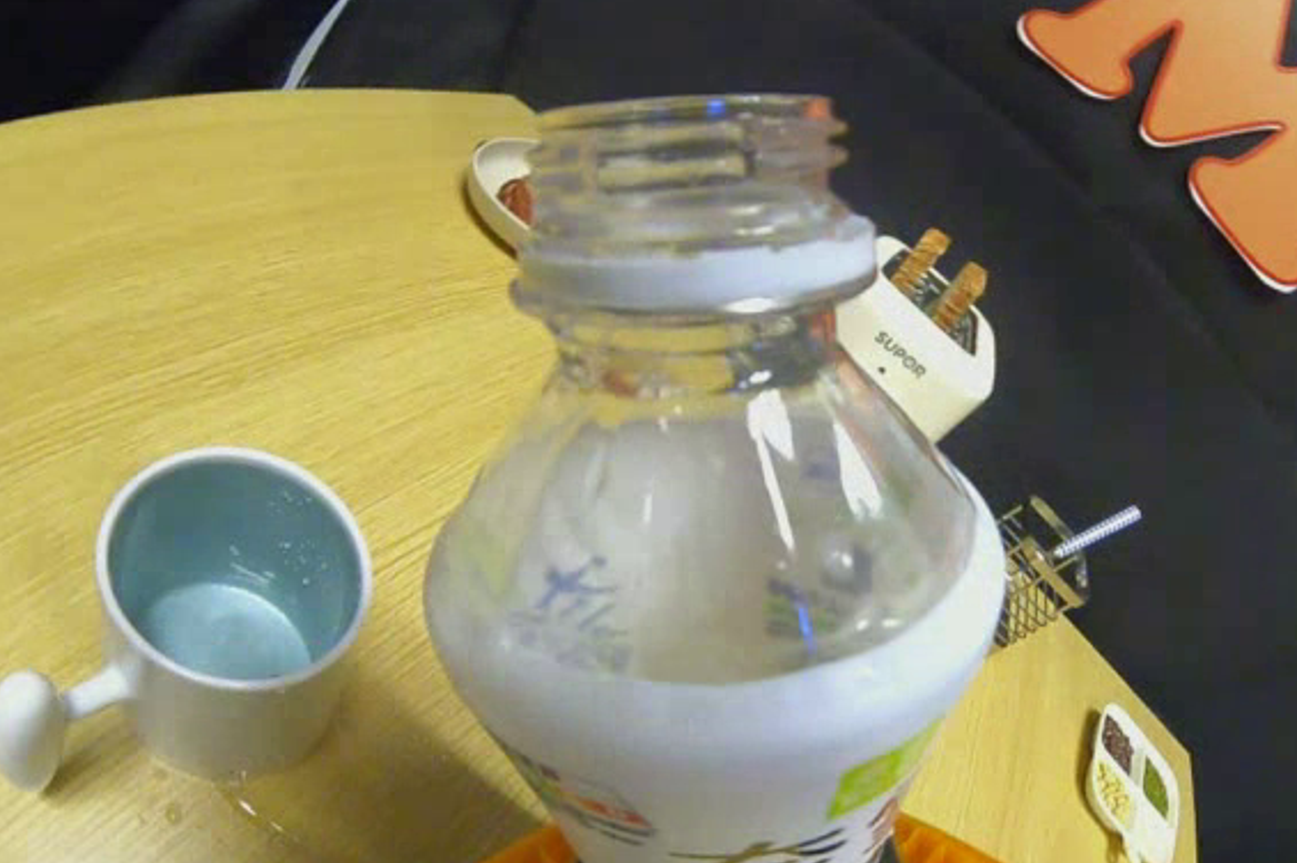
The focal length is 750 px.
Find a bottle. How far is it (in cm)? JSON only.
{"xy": [710, 591], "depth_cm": 6.5}
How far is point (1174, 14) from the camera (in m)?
0.436
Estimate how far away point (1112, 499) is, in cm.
66.7
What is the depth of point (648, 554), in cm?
6.6
